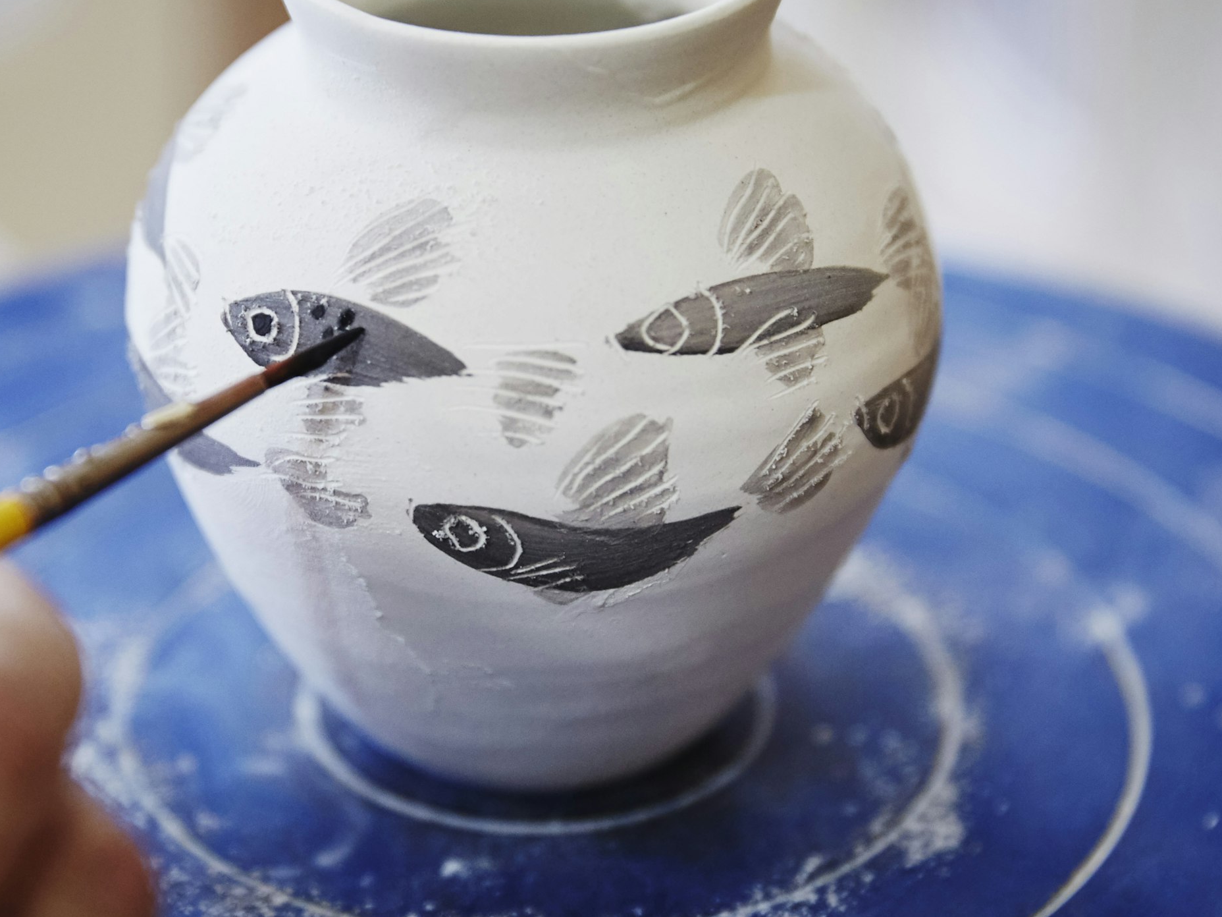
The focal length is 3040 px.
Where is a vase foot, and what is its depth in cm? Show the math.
Location: (535, 807)
Opposite edges: (333, 777), (743, 771)
Apparent size = sqrt((743 - 333)^2 + (777 - 771)^2) = 410 px
True size ≈ 5.3 cm
Distance = focal length * true size / apparent size = 3040 * 5.3 / 410 = 39.3 cm
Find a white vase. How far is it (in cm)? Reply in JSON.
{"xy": [535, 302], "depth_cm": 34.1}
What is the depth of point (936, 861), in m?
0.373
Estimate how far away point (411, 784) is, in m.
0.393
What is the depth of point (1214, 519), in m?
0.438
